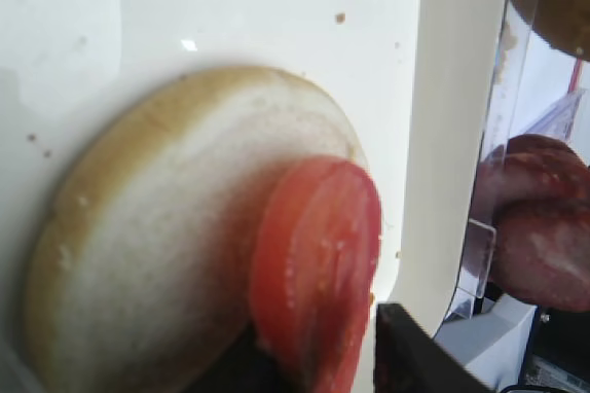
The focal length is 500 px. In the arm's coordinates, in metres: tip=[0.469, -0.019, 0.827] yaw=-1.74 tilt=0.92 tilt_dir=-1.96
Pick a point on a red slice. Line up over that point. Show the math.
Red slice: at (316, 254)
Where the gripper would land: (233, 285)
Offset right in the picture ≈ -0.009 m, ignoring height (the point only appears right of the landing spot because of the viewpoint)
Offset up in the picture ≈ 0.031 m
Picture right, in the arm's axes = (cos(yaw), sin(yaw)) = (cos(-1.74), sin(-1.74)) = (-0.168, -0.986)
Picture up, in the arm's axes = (-sin(yaw), cos(yaw)) = (0.986, -0.168)
Move = offset right * picture right + offset up * picture up = -0.009 * (-0.168, -0.986) + 0.031 * (0.986, -0.168) = (0.032, 0.004) m
Goal = tip + move = (0.469, -0.019) + (0.032, 0.004) = (0.501, -0.015) m
Length of the move = sqrt(0.032^2 + 0.004^2) = 0.032 m
Lined up before the move (within 0.02 m)? 0.032 >= 0.02, so no
